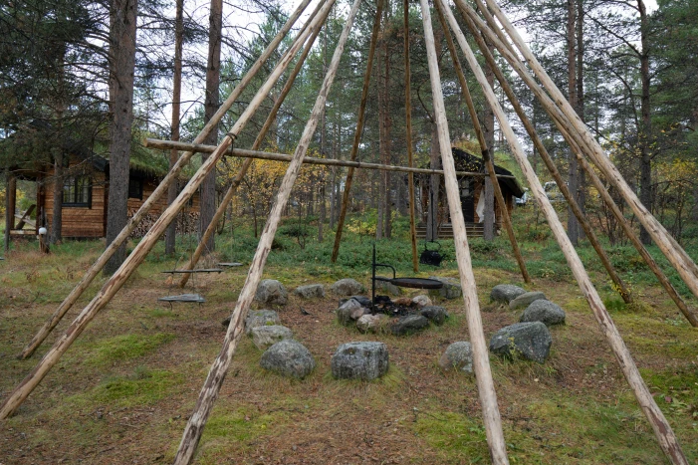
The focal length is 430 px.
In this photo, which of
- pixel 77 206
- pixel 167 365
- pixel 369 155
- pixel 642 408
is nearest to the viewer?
pixel 642 408

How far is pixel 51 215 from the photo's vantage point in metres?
18.4

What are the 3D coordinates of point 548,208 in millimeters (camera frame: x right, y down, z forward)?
(1589, -192, 3394)

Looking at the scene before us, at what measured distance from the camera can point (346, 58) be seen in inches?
676

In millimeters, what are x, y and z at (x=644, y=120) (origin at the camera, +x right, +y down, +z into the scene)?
(9601, -3623, 13753)

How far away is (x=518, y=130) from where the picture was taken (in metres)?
29.4

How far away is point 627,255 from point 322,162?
9.30m

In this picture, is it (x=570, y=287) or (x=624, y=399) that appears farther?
(x=570, y=287)

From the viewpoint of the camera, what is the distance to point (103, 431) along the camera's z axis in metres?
3.24

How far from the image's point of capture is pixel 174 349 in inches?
203

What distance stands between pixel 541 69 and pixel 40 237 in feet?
48.0

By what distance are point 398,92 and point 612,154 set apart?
8.25 meters

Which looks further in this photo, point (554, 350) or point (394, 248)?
point (394, 248)

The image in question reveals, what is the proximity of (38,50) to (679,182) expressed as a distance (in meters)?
16.0

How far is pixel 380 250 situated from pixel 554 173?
7.53 meters

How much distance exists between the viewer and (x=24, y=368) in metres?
4.45

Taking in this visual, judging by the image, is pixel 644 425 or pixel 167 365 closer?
pixel 644 425

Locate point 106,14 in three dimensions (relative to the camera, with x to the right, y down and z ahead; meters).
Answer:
(-3.88, -3.49, 6.86)

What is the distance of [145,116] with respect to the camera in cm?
1100

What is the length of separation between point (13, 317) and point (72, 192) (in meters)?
13.8

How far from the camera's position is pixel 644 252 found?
4.96m

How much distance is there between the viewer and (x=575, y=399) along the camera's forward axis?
391 centimetres

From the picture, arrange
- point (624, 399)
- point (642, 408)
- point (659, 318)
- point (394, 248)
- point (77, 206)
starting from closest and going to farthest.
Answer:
point (642, 408), point (624, 399), point (659, 318), point (394, 248), point (77, 206)
